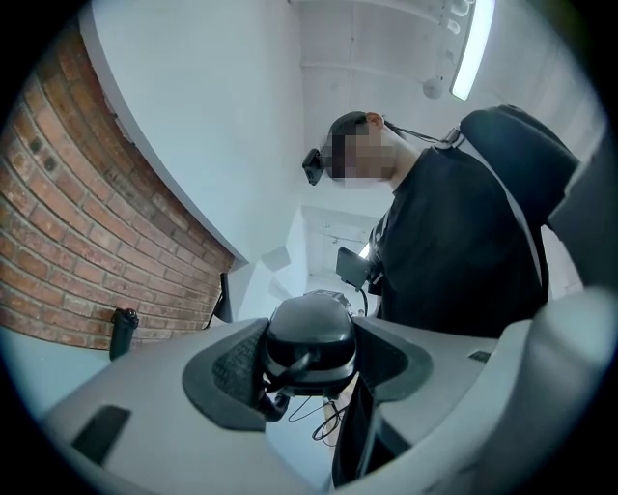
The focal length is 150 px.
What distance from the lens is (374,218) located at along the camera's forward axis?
135.0 cm

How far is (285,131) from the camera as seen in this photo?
3.465 ft

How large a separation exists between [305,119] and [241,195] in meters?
1.515

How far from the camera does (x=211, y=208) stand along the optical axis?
0.558m

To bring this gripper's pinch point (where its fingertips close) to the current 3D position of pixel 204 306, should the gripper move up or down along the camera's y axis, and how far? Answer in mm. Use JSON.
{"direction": "down", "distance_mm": 326}

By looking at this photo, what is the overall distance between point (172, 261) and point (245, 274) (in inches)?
19.87

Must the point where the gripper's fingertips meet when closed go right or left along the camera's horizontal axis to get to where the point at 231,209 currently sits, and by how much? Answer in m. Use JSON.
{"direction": "left", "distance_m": 0.405}

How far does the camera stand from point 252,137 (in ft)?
2.236

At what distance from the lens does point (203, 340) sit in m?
0.062

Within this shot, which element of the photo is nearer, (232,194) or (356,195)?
(232,194)

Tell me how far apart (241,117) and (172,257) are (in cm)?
73.9

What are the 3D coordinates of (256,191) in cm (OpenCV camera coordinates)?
(-33.9, -35.2, 89.3)

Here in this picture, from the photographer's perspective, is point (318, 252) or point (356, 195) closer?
point (356, 195)

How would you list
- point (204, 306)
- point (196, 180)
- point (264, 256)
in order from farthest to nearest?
point (264, 256), point (204, 306), point (196, 180)

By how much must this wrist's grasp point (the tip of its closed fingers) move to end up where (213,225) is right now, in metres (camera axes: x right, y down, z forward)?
(-0.438, -0.145, 0.485)

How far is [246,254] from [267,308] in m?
1.460

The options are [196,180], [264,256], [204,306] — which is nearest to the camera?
[196,180]

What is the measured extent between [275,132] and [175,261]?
1.052 metres

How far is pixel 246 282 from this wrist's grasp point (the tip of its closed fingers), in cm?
95.8

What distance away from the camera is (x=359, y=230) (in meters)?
3.384

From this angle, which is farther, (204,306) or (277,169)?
(277,169)

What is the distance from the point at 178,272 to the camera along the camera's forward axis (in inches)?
21.69

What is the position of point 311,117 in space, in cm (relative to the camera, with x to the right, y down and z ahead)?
(3.8, -156.6, 144.1)

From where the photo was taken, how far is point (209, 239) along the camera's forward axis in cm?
72.7

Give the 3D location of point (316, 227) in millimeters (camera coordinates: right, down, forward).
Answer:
(199, -454, 3630)

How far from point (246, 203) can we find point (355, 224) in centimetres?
110.6

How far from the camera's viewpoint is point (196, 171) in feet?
1.399
